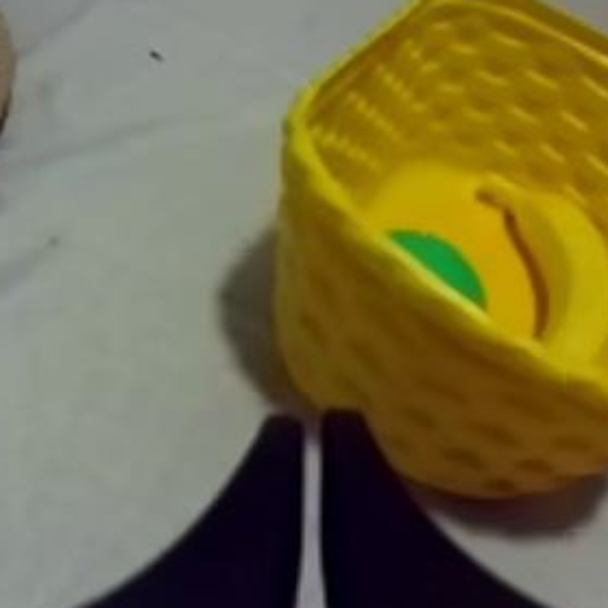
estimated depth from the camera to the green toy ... 0.388 metres.
